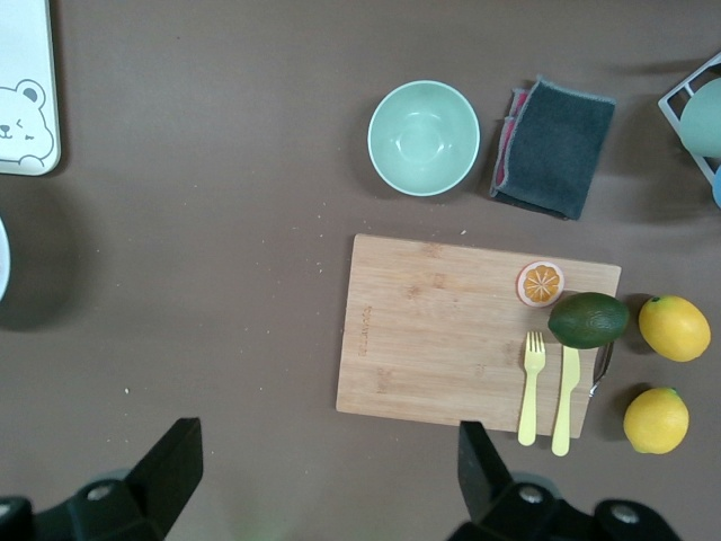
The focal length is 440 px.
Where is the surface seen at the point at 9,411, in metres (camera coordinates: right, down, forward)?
(-0.503, 0.199, 0.615)

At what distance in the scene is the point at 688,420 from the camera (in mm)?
583

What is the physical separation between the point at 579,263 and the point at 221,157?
45.8 centimetres

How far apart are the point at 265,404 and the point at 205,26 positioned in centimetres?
48.0

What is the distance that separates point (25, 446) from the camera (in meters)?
0.626

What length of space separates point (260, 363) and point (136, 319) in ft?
0.576

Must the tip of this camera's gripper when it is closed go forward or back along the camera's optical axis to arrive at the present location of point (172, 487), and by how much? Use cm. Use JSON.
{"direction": "back", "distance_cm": 3.6}

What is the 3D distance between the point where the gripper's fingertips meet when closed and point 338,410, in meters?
0.439

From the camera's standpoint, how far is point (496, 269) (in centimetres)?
53.5

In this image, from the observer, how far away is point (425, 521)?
628 millimetres

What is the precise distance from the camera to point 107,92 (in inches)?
20.53

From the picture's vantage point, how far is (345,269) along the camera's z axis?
55.6 cm

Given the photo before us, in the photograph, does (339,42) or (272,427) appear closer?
(339,42)

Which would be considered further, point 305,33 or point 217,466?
point 217,466

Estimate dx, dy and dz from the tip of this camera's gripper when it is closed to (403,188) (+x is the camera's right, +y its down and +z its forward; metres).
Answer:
(0.056, -0.153, 0.322)

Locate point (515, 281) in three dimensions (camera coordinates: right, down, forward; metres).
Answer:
(0.187, 0.011, 0.536)

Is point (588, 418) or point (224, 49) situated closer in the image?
point (224, 49)

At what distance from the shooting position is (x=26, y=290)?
57.6 cm

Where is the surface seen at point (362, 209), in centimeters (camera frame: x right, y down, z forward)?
(-0.1, -7.8, 53.9)

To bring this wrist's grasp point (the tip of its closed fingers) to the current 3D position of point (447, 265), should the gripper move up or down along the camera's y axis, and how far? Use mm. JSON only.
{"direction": "up", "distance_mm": 68}

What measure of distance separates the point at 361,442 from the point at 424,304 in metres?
0.219

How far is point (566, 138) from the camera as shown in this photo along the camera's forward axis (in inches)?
19.64

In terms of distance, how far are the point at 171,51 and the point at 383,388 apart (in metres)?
0.489

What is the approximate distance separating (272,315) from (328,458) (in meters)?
0.221

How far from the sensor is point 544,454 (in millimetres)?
599
